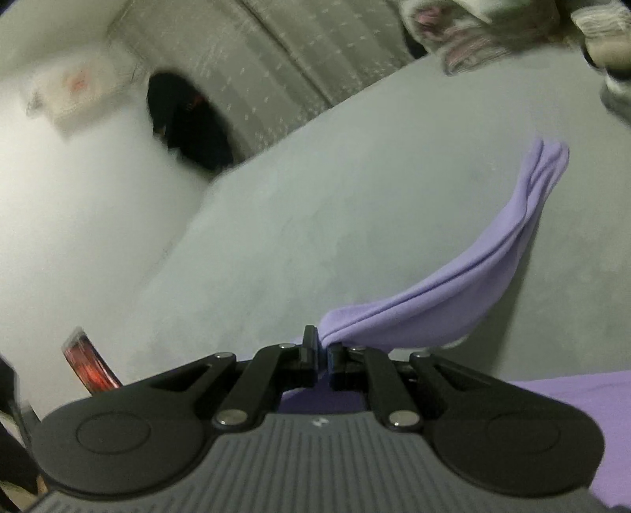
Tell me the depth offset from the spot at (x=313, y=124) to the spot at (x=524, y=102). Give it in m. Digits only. -0.91
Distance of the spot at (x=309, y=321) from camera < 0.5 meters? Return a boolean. True
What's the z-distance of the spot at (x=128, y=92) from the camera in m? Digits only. 1.92
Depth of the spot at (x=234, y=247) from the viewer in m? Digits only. 0.67
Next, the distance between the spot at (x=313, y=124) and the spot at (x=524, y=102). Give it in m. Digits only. 1.04
